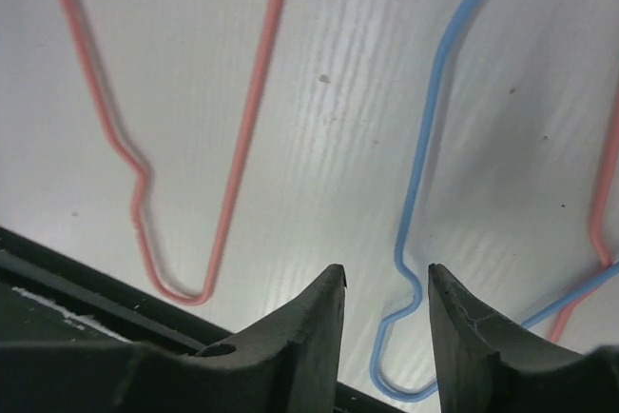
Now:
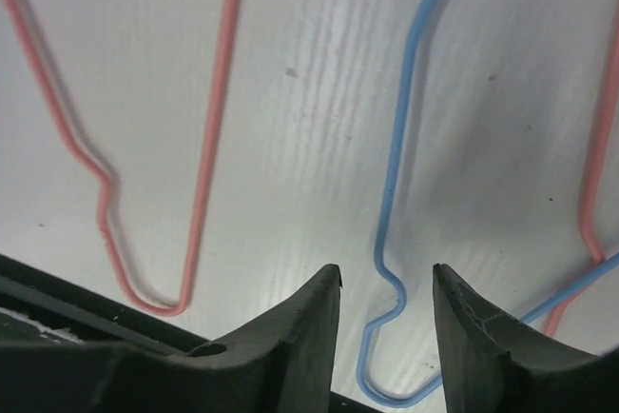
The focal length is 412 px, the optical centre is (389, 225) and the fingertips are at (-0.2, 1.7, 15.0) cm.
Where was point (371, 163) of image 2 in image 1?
[395, 166]
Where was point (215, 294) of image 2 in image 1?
[237, 286]
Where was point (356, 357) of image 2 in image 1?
[369, 351]
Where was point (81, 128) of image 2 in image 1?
[122, 125]
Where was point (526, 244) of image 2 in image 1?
[538, 247]
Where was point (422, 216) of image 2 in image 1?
[441, 218]
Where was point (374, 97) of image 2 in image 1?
[401, 105]
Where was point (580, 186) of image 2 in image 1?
[591, 194]
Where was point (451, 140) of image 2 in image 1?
[471, 147]
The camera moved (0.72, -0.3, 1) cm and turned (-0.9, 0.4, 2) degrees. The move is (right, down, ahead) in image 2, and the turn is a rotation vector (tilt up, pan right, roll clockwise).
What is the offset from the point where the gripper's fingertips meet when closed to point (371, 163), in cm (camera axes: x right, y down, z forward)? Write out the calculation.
Match in image 1: (395, 166)
Lens distortion: small
With the camera's turn undone = (395, 166) rotated by (0.9, -0.4, -2) degrees = (390, 159)
Disparity in x = 390 - 371 = 19 px
Pixels from centre = 390 - 389 = 1 px
Depth = (focal length × move right - pixels from centre × move ahead) / disparity = (412 × 0.72 - 1 × 1) / 19 = (296.64 - 1) / 19 = 295.64 / 19 = 15.6 cm
Right of the camera = (x - centre x) × depth / focal length = (371 - 389) × 15.6 / 412 = -0.7 cm
Down from the camera = (y - centre y) × depth / focal length = (163 - 225) × 15.6 / 412 = -2.3 cm
From the fingertips = (right, down, depth) - fingertips = (-0.7, -2.3, 15.6) - (-0.2, 1.7, 15.0) = (-0.5, -4.0, 0.6) cm
Is that point where the fingertips would close? no
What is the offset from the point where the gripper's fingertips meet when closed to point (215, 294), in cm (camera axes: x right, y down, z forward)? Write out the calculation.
Match in image 1: (237, 286)
Lens distortion: small
With the camera's turn undone = (237, 286) rotated by (0.9, -0.4, -2) degrees = (236, 285)
Disparity in x = 236 - 215 = 21 px
Pixels from centre = 236 - 389 = -153 px
Depth = (focal length × move right - pixels from centre × move ahead) / disparity = (412 × 0.72 - (-153) × 1) / 21 = (296.64 - (-153)) / 21 = 449.64 / 21 = 21.4 cm
Right of the camera = (x - centre x) × depth / focal length = (215 - 389) × 21.4 / 412 = -9.0 cm
Down from the camera = (y - centre y) × depth / focal length = (294 - 225) × 21.4 / 412 = 3.6 cm
From the fingertips = (right, down, depth) - fingertips = (-9.0, 3.6, 21.4) - (-0.2, 1.7, 15.0) = (-8.8, 1.9, 6.4) cm
Is that point where the fingertips would close? no
